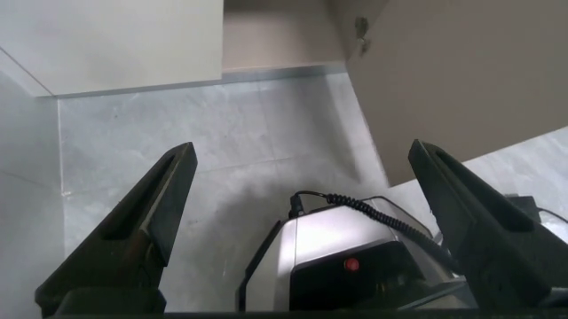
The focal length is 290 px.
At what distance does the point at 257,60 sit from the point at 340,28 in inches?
11.47

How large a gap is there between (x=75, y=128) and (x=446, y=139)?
92.1 centimetres

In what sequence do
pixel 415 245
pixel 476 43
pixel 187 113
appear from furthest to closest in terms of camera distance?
1. pixel 187 113
2. pixel 415 245
3. pixel 476 43

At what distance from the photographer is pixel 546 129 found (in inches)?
17.74

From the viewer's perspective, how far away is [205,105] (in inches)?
33.68

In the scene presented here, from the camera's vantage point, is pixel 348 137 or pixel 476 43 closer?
pixel 476 43

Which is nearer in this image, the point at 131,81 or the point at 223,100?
the point at 131,81

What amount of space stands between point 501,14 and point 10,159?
92.0cm

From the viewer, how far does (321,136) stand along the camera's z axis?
0.917m

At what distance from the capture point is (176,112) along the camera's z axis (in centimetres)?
83.0

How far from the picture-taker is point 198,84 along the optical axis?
2.813ft

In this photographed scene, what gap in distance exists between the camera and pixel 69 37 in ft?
1.671

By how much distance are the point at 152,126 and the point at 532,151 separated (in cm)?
135.0

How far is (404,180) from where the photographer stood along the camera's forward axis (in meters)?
0.792

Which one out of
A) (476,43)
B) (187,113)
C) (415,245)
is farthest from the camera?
(187,113)

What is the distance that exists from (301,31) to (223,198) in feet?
1.779

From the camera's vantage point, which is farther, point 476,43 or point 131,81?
point 131,81

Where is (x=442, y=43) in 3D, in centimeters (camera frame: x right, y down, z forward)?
(31.7, -24.2, 56.2)

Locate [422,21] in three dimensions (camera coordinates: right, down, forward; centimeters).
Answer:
(28.8, -29.8, 58.6)

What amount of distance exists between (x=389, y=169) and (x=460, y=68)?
0.359 m

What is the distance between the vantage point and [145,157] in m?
0.782

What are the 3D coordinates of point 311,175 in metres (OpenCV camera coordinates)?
(0.089, 0.029, 0.872)

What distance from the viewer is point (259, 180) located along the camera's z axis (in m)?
0.833
